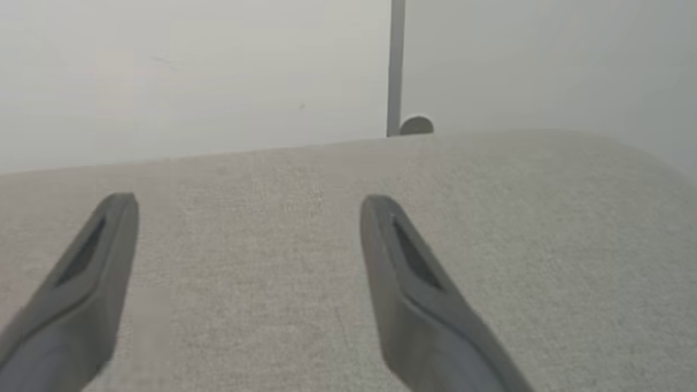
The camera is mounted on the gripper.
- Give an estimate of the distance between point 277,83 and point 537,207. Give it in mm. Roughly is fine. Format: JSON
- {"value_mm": 321}
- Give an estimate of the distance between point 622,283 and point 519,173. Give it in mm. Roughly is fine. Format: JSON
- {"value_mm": 118}
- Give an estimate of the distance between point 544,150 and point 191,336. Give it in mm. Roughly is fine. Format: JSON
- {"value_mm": 312}
